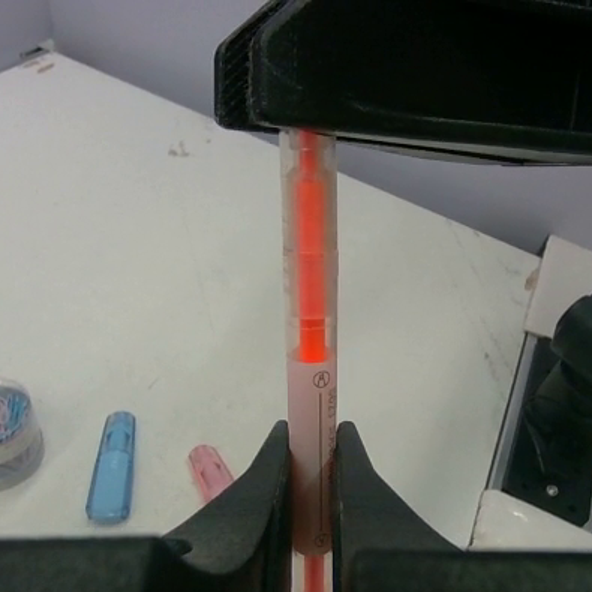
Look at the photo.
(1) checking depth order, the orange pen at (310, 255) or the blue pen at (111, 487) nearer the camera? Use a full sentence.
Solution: Between the orange pen at (310, 255) and the blue pen at (111, 487), the lens is nearest to the orange pen.
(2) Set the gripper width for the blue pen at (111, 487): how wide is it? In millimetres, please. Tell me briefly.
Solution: The blue pen at (111, 487) measures 25 mm across.
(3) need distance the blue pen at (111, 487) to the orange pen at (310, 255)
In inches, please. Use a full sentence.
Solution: distance from the blue pen at (111, 487) to the orange pen at (310, 255) is roughly 13.0 in
